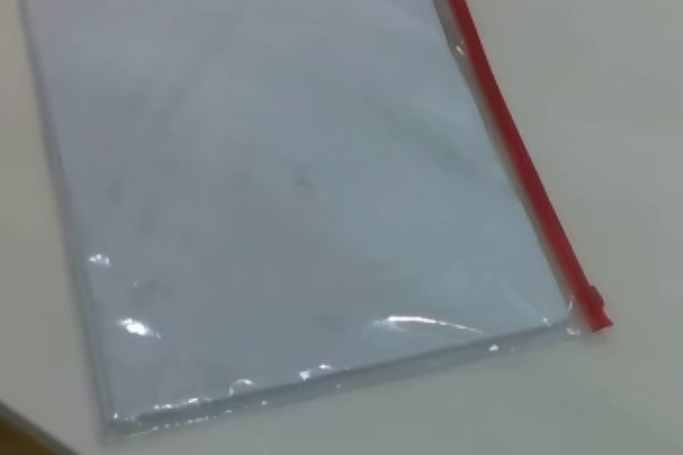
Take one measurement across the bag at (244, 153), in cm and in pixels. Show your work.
Actual span ≈ 23.5 cm
Opposite edges: (57, 195), (501, 96)
Span in pixels = √((501 - 57)² + (195 - 96)²) = 455 px
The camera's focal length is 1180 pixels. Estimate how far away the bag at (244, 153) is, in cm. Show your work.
Depth = focal length × actual span / span in pixels = 1180 × 23.5 / 455 = 60.9 cm
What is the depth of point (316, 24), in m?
0.656
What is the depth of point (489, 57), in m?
0.654
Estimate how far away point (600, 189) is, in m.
0.610
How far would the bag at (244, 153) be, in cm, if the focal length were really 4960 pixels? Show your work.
Depth = focal length × actual span / span in pixels = 4960 × 23.5 / 455 = 256.2 cm
